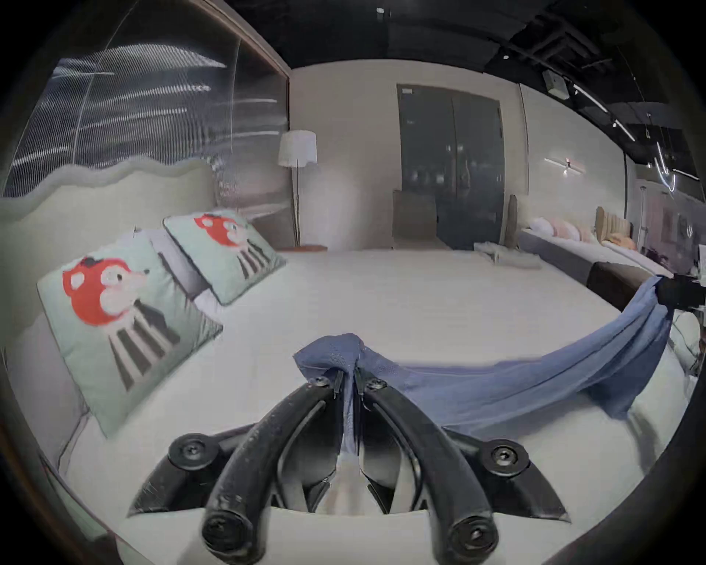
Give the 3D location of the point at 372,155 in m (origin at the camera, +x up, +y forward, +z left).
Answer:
(1.520, 2.215, -0.228)

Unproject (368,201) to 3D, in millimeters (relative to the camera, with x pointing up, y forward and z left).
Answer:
(992, 2427, -182)

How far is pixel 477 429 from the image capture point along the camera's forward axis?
0.201 m

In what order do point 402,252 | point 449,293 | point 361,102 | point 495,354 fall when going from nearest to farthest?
point 495,354, point 449,293, point 402,252, point 361,102

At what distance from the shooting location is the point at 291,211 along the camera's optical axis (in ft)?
7.764

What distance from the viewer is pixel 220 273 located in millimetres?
615

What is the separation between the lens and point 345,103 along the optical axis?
1.960 meters

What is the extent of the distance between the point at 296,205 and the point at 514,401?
265.9cm

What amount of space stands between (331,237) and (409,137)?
1618 millimetres

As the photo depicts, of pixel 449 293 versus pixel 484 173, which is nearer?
pixel 449 293

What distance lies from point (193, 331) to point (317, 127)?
8.722 feet

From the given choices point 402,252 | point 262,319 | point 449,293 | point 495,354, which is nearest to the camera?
point 495,354

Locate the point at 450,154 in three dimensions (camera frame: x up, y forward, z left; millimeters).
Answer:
(1594, 2118, -1210)

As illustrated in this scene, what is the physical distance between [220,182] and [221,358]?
4.351 ft

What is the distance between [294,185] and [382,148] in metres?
1.181

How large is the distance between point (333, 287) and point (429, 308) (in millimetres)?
320

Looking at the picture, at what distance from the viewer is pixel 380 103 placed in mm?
1933

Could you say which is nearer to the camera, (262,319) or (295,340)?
(295,340)

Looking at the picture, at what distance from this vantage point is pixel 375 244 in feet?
8.650

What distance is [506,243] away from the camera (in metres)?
2.424

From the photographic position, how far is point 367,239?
2612mm

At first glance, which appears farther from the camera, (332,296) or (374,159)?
(374,159)

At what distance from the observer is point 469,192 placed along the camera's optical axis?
2.280 meters
